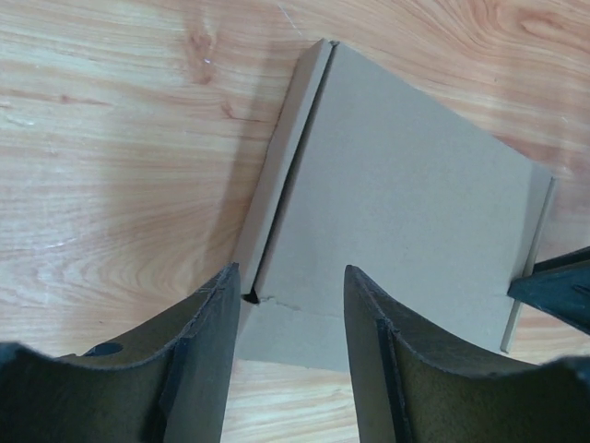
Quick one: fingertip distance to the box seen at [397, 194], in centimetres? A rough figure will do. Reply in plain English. Something like 10 centimetres.
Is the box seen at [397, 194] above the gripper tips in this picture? Yes.
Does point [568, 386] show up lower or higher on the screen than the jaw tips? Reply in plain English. Point [568, 386] is lower in the picture.
